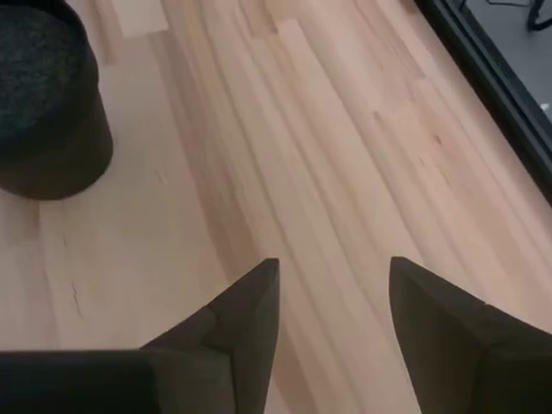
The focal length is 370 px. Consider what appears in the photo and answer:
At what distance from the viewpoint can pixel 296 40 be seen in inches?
13.98

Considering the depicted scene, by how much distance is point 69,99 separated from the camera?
8.41 inches

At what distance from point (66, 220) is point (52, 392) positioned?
0.900 feet

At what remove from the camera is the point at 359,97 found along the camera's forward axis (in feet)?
1.10

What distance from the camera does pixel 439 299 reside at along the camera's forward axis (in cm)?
7.4

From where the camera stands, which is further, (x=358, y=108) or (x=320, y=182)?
(x=358, y=108)

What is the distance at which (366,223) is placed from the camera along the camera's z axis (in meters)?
0.29

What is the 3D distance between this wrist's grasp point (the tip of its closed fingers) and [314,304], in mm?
164

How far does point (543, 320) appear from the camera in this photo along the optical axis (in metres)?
0.27

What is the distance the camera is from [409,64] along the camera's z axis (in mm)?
353

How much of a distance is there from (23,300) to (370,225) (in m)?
0.25

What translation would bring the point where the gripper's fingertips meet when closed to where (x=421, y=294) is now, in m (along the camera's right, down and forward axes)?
(0.014, 0.000, -0.027)

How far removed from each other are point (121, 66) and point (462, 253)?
327 millimetres

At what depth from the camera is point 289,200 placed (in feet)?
0.96

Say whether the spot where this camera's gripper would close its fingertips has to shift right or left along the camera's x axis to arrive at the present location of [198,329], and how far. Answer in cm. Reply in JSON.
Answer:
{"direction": "left", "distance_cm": 3.2}

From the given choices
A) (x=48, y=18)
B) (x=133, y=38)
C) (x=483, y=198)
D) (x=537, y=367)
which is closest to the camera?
(x=537, y=367)

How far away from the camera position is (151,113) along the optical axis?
0.32m

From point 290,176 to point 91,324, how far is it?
0.17 metres

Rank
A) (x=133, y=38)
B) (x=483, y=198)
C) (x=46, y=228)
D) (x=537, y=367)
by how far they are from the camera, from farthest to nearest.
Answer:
1. (x=133, y=38)
2. (x=483, y=198)
3. (x=46, y=228)
4. (x=537, y=367)

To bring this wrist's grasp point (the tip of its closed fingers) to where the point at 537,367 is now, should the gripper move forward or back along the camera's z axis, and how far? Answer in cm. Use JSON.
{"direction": "back", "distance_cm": 6.1}

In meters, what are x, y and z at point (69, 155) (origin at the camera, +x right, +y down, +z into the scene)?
(-0.127, -0.032, 0.238)

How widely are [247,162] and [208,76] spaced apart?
9.2 centimetres

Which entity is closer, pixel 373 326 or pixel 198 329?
pixel 198 329

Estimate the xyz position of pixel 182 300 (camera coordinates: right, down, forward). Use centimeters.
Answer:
(-6.4, 6.5, 26.1)

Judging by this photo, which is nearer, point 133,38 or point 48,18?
point 48,18

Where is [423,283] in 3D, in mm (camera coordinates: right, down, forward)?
(34, 18, 83)

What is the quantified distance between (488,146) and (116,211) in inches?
12.47
